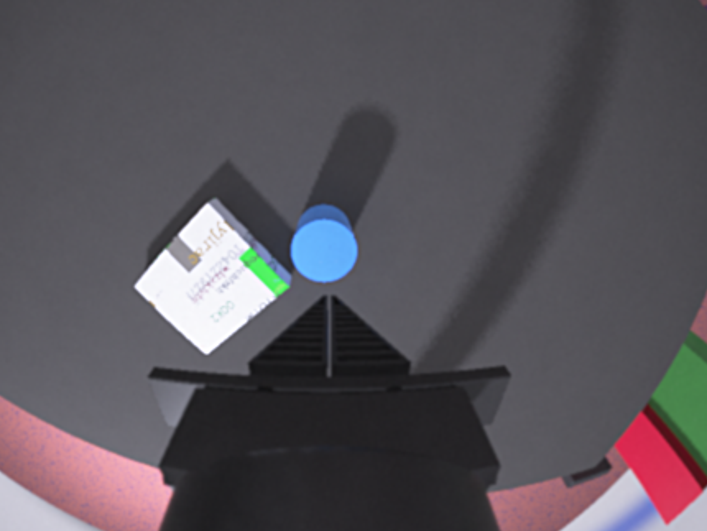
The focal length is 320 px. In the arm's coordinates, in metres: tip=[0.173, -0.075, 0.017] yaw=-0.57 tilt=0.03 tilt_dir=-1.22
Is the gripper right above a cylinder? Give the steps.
Cylinder: pixel (324, 244)
Spot straight below the gripper: (325, 235)
Offset right in the picture ≈ 0.000 m
Offset up in the picture ≈ -0.007 m
Picture right, in the arm's axes = (cos(yaw), sin(yaw)) = (cos(-0.57), sin(-0.57)) = (0.842, -0.540)
Picture up, in the arm's axes = (-sin(yaw), cos(yaw)) = (0.540, 0.842)
Move = offset right · picture right + offset up · picture up = 0.000 · (0.842, -0.540) + (-0.007) · (0.540, 0.842) = (-0.004, -0.006) m
Goal = tip + move = (0.173, -0.075) + (-0.004, -0.006) = (0.169, -0.081) m
Distance to move = √((-0.004)² + (-0.006)²) = 0.007 m
Lined up (within 0.02 m)? 0.007 < 0.02, so yes
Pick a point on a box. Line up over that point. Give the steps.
Box: pixel (212, 277)
Spot straight below the gripper: (325, 235)
Offset right in the picture ≈ -0.109 m
Offset up in the picture ≈ -0.050 m
Picture right, in the arm's axes = (cos(yaw), sin(yaw)) = (cos(-0.57), sin(-0.57)) = (0.842, -0.540)
Picture up, in the arm's axes = (-sin(yaw), cos(yaw)) = (0.540, 0.842)
Move = offset right · picture right + offset up · picture up = -0.109 · (0.842, -0.540) + (-0.050) · (0.540, 0.842) = (-0.119, 0.017) m
Goal = tip + move = (0.173, -0.075) + (-0.119, 0.017) = (0.054, -0.058) m
Distance to move = √((-0.119)² + 0.017²) = 0.120 m
Lined up to begin with (within 0.02 m)? 0.120 ≥ 0.02, so no
